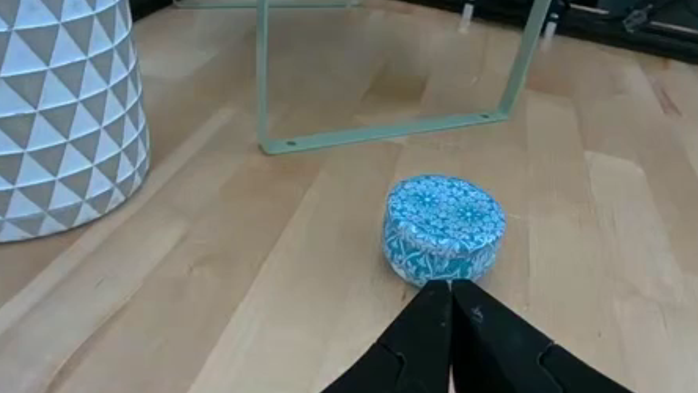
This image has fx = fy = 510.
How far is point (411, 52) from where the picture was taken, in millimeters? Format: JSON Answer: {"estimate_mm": 536}
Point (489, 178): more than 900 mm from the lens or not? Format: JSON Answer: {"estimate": false}
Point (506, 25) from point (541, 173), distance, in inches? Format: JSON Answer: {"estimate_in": 13.7}
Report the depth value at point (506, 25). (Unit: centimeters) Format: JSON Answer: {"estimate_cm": 64.3}
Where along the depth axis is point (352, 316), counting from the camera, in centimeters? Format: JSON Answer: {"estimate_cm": 24.6}
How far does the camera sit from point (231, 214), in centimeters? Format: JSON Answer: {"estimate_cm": 29.9}
